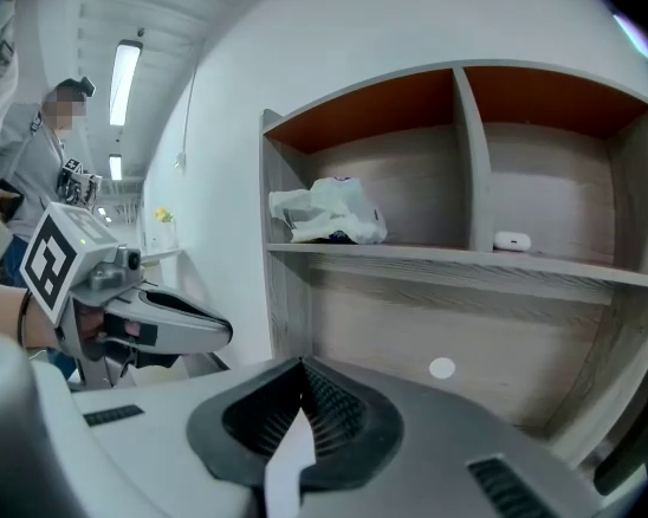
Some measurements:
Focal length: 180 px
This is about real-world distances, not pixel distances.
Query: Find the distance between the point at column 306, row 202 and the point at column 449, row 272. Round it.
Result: 10in
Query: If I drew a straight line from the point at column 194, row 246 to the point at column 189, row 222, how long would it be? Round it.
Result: 6in
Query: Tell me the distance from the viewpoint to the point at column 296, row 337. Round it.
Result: 15in
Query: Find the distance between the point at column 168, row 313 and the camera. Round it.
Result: 4in
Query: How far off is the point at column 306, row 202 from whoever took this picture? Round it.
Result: 11in
